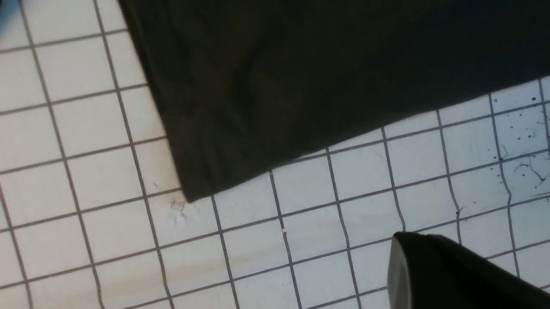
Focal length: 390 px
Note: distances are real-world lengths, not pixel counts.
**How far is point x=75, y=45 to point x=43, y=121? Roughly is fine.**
around 2 inches

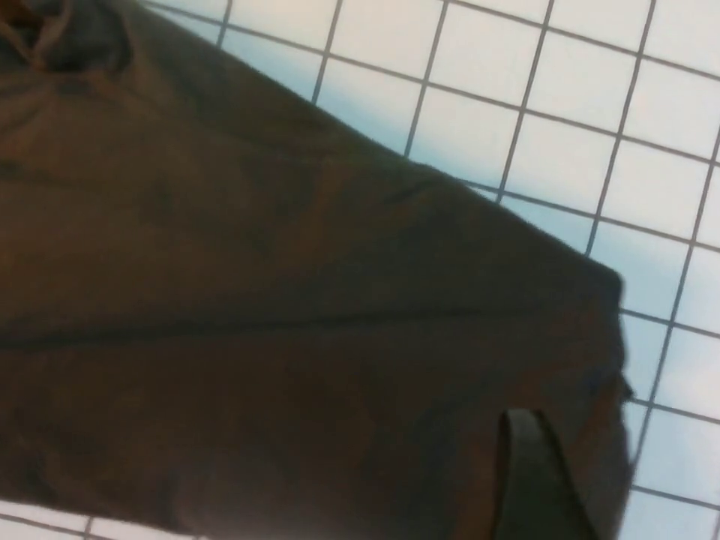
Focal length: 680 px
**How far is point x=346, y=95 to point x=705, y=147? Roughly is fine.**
around 7 inches

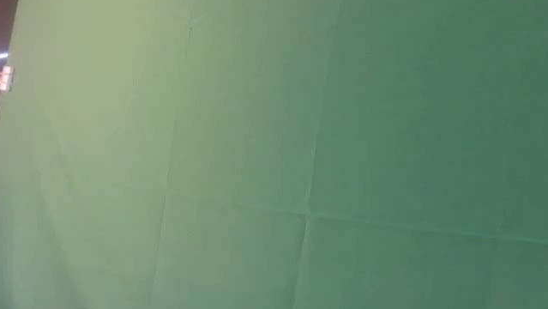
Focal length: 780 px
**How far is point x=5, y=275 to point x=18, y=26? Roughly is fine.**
around 13 inches

